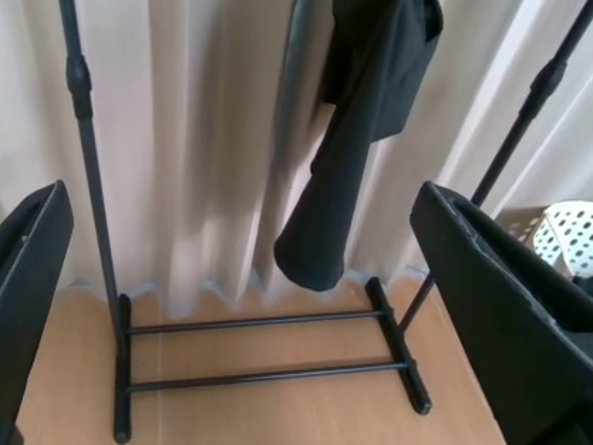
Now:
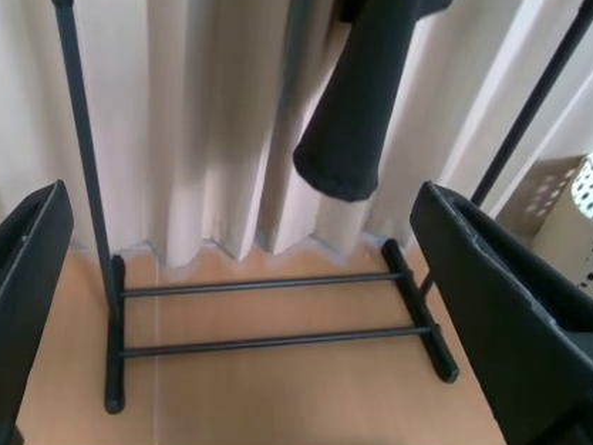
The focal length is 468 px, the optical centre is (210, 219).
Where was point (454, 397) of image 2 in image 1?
[427, 429]
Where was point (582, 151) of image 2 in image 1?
[544, 202]
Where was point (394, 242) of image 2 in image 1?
[377, 280]
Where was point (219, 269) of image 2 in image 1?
[217, 308]
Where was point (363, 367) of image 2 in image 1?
[346, 400]
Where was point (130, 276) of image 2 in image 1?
[135, 315]
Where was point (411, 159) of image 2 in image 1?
[387, 206]
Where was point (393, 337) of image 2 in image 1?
[374, 372]
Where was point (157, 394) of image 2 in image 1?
[161, 427]
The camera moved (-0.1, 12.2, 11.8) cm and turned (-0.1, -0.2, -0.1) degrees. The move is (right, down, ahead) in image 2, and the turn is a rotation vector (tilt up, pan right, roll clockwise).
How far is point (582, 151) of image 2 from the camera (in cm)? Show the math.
In image 1: (544, 202)
Lens distortion: small
With the camera's turn undone = (544, 202) rotated by (0.1, 0.2, 0.1) degrees = (547, 202)
Parallax in y = 202 - 151 = 51 px
Pixels from centre = 202 - 219 = -17 px
Depth = (focal length * move down - pixels from centre * move ahead) / parallax = (468 * 12.2 - (-17) * 11.8) / 51 = (5709.6 - (-200.6)) / 51 = 5910.2 / 51 = 115.9 cm
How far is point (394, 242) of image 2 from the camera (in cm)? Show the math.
In image 1: (377, 280)
Lens distortion: small
With the camera's turn undone = (377, 280) rotated by (0.1, 0.2, 0.1) degrees = (379, 280)
Parallax in y = 280 - 242 = 38 px
Pixels from centre = 280 - 219 = 61 px
Depth = (focal length * move down - pixels from centre * move ahead) / parallax = (468 * 12.2 - 61 * 11.8) / 38 = (5709.6 - 719.8) / 38 = 4989.8 / 38 = 131.3 cm
